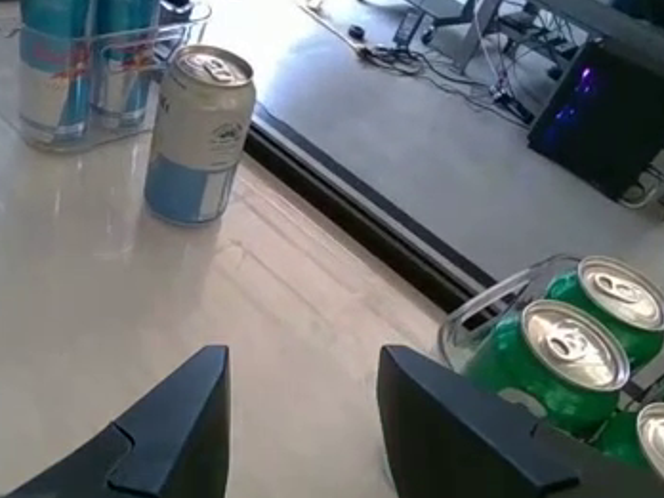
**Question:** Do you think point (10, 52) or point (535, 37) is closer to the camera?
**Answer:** point (10, 52)

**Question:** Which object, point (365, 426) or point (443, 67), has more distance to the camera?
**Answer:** point (443, 67)

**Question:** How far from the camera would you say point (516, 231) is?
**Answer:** 2.46 m

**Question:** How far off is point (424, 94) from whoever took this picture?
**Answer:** 3.18 m

